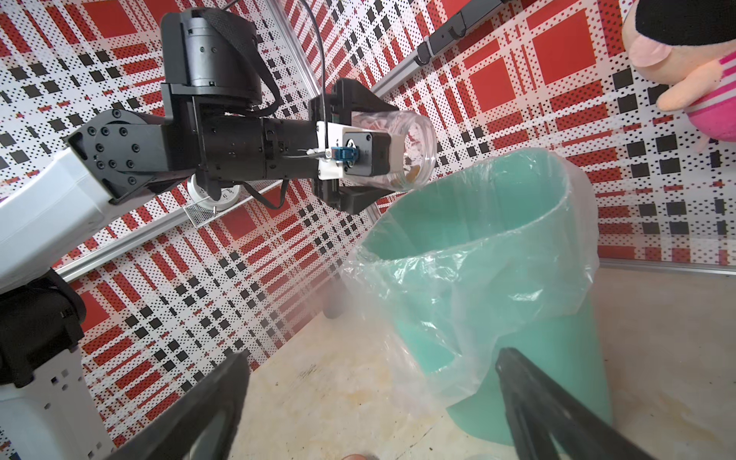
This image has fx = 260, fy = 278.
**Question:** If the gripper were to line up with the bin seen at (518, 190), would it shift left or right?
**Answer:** right

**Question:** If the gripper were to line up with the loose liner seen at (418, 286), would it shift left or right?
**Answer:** right

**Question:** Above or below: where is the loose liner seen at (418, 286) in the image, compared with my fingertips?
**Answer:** above

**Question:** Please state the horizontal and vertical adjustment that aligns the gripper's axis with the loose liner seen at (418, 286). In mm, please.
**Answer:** right: 37 millimeters and down: 42 millimeters

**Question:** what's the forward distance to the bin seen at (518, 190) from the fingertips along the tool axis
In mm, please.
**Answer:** 247 millimeters

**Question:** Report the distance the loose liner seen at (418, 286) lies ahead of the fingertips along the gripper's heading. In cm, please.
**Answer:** 10.0 centimeters

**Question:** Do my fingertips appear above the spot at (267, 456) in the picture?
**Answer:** yes

